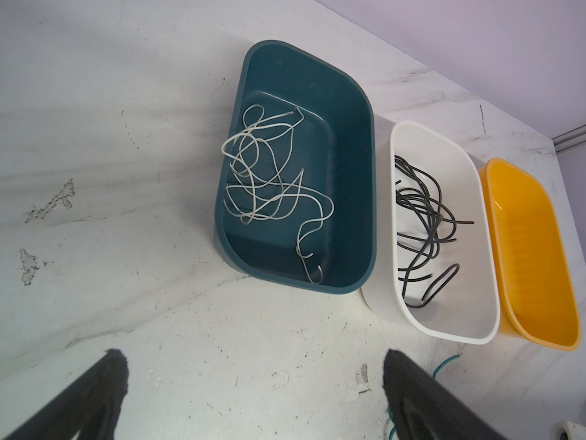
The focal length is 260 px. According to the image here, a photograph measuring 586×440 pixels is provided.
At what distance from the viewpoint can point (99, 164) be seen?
0.733 feet

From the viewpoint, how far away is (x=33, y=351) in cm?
17.1

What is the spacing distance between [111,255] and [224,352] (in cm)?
13.2

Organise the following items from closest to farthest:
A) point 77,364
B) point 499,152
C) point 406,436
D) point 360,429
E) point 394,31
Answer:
point 406,436, point 77,364, point 360,429, point 394,31, point 499,152

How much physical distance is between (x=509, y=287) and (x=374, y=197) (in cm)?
35.0

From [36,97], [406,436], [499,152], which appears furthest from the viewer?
[499,152]

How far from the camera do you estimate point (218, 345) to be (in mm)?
236

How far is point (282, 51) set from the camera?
28.8 cm

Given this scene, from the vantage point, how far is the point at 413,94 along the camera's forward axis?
1.645ft

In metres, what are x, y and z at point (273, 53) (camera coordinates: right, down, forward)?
(-0.023, -0.173, 0.287)

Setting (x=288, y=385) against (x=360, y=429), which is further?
(x=360, y=429)

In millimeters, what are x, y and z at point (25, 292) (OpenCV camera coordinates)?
(-210, 53, 176)

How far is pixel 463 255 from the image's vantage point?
38.2 centimetres

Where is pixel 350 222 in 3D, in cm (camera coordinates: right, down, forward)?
(6.3, 0.2, 30.3)

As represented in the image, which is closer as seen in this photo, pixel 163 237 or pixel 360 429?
pixel 163 237

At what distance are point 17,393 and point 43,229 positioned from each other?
0.115m

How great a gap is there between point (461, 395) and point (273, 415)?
0.869 ft

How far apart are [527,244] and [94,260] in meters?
0.622

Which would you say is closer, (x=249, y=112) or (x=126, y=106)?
(x=126, y=106)

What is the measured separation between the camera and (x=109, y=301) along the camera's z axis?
20.2 centimetres

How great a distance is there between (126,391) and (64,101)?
0.876 feet

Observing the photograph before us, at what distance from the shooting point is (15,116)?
7.84 inches

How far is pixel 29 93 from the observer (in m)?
0.208
